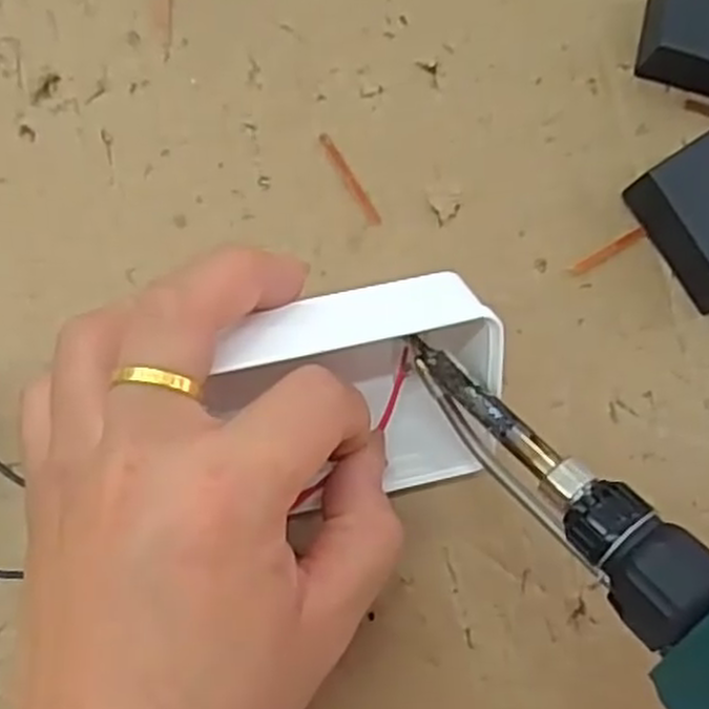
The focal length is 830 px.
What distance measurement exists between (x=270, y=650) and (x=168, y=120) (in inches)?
6.49

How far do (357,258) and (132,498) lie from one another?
0.386 ft

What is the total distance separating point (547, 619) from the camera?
0.24m

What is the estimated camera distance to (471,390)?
213mm

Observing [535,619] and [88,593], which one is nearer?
[88,593]

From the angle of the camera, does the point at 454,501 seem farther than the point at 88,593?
Yes

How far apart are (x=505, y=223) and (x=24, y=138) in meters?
0.15

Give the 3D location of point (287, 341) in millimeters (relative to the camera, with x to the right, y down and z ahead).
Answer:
(-16, -2, 200)

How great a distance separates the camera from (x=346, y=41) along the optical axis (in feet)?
0.90

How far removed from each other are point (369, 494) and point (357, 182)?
4.13 inches

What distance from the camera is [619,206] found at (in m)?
0.28

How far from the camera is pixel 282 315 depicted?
208 mm

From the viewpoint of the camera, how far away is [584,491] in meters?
0.19

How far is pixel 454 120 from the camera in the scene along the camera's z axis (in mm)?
274

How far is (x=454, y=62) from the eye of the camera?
0.28m

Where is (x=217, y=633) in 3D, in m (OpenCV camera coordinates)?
(-0.028, 0.058, 0.164)

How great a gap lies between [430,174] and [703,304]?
3.78 inches

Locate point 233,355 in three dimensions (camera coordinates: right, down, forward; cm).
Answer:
(-2.8, 0.1, 19.5)

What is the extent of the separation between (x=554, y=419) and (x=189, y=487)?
0.431 ft

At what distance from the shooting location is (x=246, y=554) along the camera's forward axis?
169 millimetres
